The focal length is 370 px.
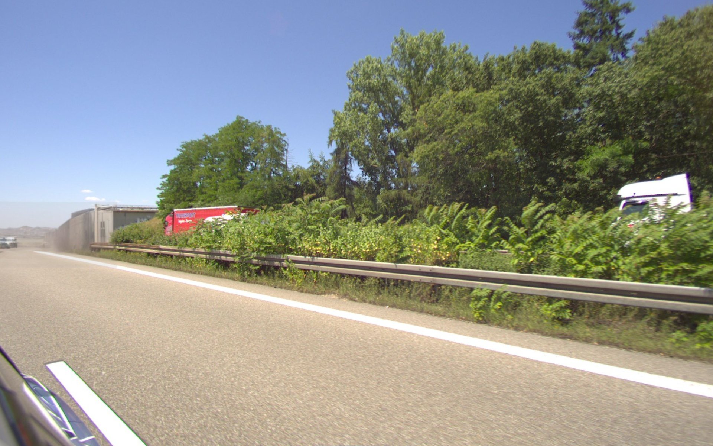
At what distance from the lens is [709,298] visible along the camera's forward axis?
4.26m

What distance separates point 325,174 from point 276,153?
27.3 feet

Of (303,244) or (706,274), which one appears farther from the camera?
(303,244)

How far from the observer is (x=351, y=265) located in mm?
7817

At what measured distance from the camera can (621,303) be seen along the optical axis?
4849 mm

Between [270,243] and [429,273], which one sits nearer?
[429,273]

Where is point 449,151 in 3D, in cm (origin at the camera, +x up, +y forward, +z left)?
(641, 3459, -922)

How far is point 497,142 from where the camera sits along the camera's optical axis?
28.1 metres

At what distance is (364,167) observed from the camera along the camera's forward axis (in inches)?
2159

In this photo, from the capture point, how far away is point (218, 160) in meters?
66.4

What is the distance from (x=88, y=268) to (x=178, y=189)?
56.9m

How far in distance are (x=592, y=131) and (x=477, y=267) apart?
27018 mm

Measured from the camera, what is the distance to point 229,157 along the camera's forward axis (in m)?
62.5

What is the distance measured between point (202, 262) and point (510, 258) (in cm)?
942

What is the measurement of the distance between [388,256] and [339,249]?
141 centimetres

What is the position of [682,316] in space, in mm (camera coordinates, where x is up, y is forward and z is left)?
(-1138, 4605, -4117)

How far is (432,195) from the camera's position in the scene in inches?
1600

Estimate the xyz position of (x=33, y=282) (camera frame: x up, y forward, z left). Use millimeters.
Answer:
(-1627, 10205, 8735)

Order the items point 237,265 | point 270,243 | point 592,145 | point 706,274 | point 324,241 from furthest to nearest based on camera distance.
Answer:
point 592,145 → point 237,265 → point 270,243 → point 324,241 → point 706,274

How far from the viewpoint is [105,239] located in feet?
64.7

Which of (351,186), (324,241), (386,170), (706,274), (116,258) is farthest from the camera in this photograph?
(351,186)

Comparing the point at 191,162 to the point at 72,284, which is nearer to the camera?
the point at 72,284

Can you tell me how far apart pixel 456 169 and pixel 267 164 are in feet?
103
